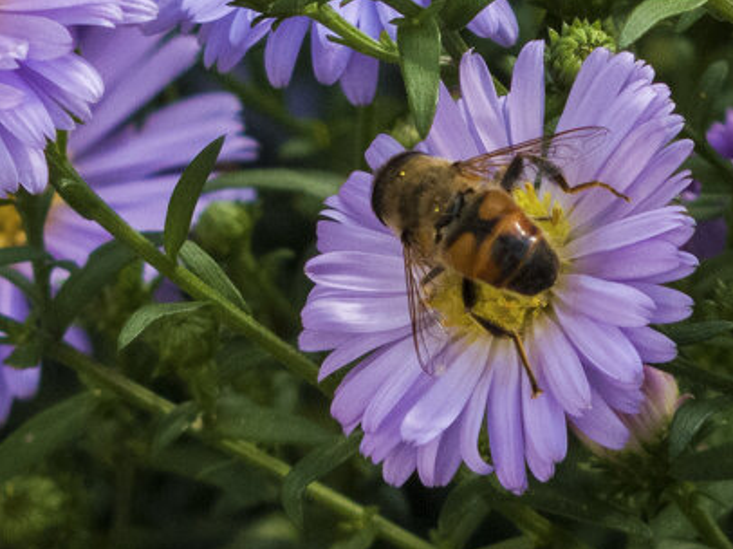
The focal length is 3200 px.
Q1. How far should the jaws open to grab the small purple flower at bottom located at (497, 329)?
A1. 1.2 inches

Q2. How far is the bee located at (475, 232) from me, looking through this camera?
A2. 7.9 inches

